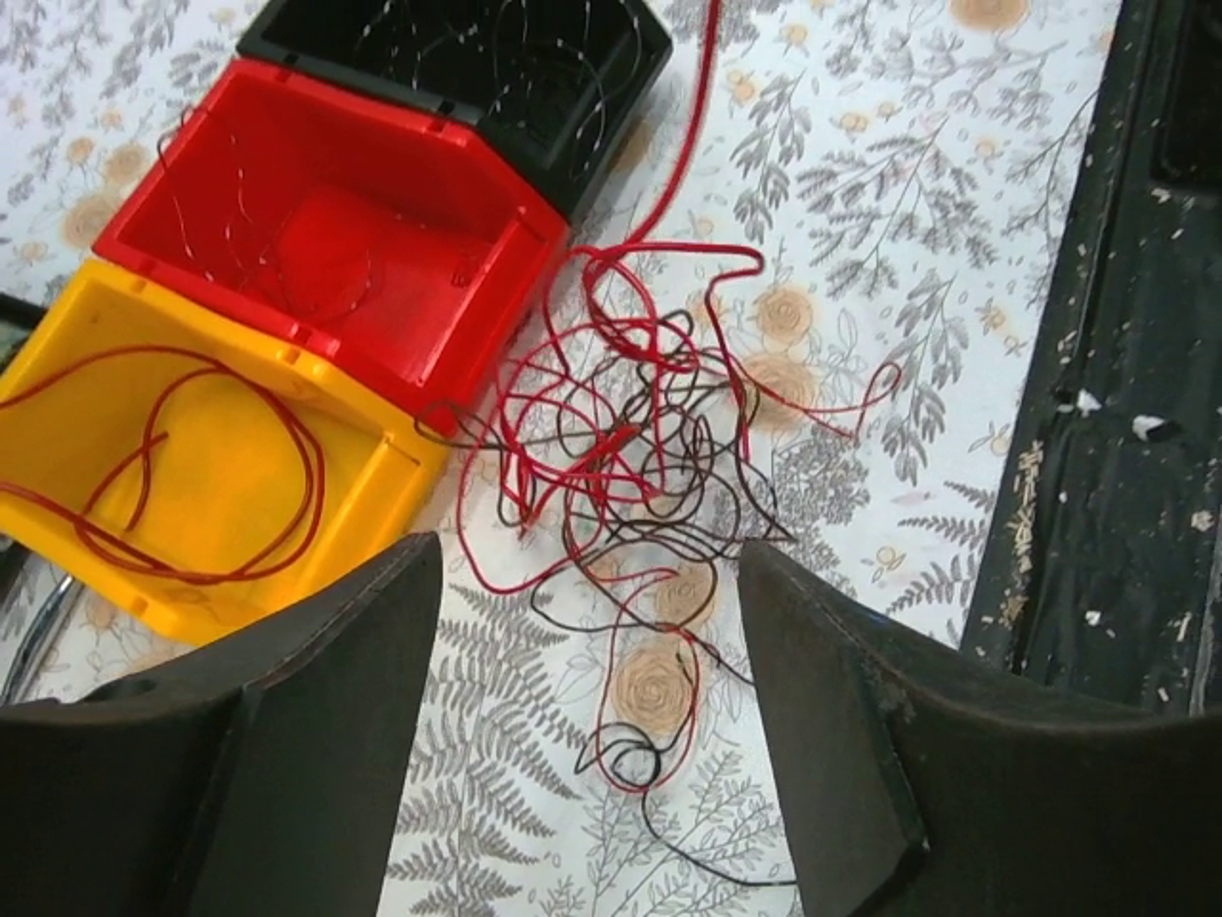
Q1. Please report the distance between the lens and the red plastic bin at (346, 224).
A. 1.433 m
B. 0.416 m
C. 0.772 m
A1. B.

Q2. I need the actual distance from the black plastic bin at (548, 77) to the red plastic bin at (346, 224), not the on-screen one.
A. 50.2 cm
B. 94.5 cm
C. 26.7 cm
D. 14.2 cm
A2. D.

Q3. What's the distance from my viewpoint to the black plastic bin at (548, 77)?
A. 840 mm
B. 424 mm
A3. B.

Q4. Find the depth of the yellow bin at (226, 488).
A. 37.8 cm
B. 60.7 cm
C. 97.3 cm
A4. A.

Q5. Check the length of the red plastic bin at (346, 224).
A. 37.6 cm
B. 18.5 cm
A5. B.

